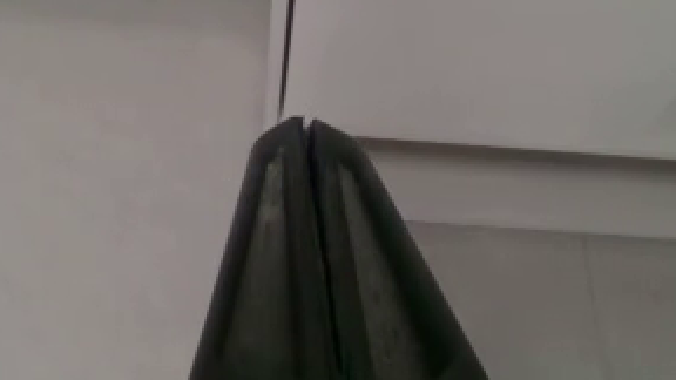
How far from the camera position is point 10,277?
24.76 inches

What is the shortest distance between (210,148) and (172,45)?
0.127 meters

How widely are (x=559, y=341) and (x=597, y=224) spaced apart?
0.372ft

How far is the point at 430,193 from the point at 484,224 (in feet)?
0.185

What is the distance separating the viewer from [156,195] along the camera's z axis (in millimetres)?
685

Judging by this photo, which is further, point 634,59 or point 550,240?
point 550,240

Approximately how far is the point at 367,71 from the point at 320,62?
0.106 feet

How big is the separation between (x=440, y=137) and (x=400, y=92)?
6.7 cm

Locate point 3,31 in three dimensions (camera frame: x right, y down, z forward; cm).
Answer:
(-34.0, -16.1, 73.9)

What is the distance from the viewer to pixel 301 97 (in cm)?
52.9

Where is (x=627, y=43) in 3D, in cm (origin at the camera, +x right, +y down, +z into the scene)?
(17.3, -8.9, 49.0)

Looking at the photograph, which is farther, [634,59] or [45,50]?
[45,50]

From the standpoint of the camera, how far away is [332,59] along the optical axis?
0.495m

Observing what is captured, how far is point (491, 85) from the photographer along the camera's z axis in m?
0.524

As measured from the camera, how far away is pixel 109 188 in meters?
0.680

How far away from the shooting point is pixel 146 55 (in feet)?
2.473

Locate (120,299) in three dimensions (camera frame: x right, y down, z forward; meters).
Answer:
(-0.186, 0.093, 0.636)

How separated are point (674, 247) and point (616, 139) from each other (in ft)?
0.682

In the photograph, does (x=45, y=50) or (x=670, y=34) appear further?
(x=45, y=50)

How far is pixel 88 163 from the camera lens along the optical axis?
0.689 metres

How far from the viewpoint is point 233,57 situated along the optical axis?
76.9 centimetres
